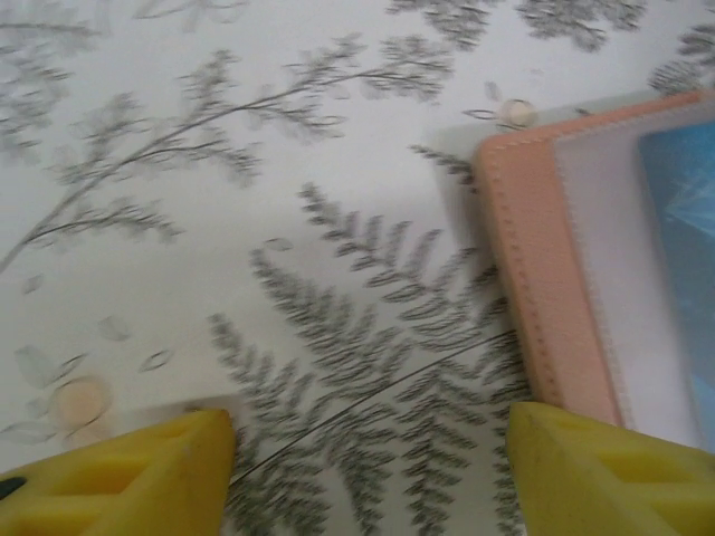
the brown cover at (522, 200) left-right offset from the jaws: Right by 1.4 inches
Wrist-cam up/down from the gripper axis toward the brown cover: Up
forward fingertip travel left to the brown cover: 1.0 inches
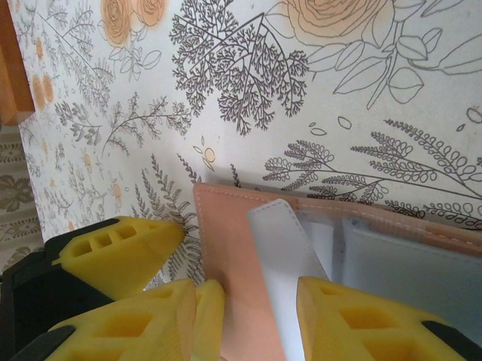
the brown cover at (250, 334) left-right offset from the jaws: Right by 0.1 inches
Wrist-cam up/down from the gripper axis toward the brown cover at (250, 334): Down
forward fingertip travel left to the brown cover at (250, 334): 1.3 inches
